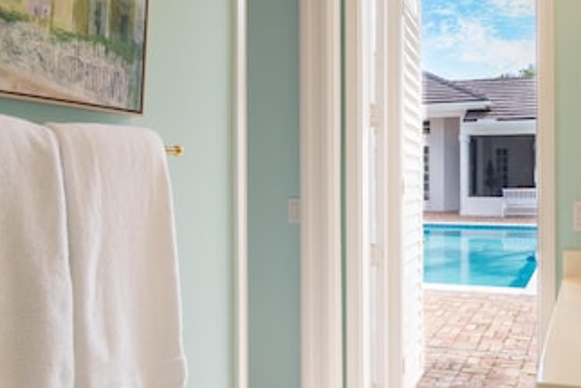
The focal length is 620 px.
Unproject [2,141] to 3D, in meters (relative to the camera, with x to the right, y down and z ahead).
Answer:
(-0.42, -0.08, 0.93)

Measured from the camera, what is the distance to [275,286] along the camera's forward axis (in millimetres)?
2754

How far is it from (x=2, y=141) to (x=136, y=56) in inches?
18.8

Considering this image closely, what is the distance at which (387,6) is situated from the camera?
2.73 meters

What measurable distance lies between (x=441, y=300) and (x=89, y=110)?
4886mm

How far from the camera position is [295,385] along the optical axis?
275cm

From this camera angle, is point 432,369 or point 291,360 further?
point 432,369

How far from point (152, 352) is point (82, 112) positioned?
49 cm

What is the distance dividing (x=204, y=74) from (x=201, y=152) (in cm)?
21

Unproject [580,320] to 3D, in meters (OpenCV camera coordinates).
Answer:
(0.77, 0.33, 1.63)

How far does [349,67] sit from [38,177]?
1712 millimetres

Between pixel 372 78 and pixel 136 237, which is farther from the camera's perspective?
pixel 372 78

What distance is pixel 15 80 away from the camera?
1.07m

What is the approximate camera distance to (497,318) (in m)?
5.02

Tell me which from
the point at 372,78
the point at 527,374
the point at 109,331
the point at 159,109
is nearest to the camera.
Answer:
the point at 109,331

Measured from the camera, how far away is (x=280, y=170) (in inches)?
106

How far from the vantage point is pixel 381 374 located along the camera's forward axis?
274 centimetres

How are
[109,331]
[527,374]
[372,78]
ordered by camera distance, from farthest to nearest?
1. [527,374]
2. [372,78]
3. [109,331]

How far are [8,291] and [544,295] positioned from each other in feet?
6.16

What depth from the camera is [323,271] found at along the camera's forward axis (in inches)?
100

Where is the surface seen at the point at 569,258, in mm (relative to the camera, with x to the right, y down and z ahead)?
(1007, 233, 2212)

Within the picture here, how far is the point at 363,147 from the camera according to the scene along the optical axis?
2545 millimetres

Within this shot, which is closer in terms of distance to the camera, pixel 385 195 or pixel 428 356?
pixel 385 195
